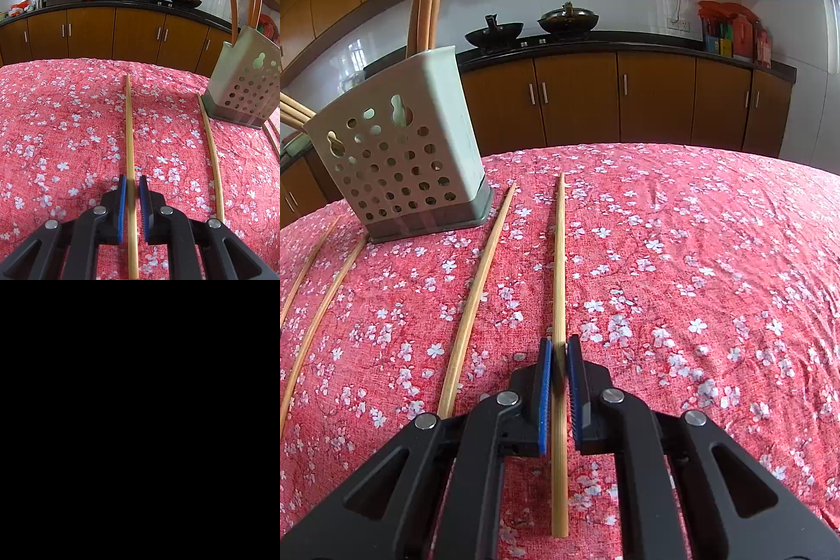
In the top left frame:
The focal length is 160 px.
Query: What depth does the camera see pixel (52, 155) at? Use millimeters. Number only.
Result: 132
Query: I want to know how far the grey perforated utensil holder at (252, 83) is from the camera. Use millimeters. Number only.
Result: 160
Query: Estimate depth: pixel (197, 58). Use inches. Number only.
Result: 46.3
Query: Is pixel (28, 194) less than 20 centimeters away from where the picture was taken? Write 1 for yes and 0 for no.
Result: 1
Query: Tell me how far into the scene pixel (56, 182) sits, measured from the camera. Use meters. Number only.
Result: 0.116
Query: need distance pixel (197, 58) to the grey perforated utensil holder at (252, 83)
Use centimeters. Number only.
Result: 125.8
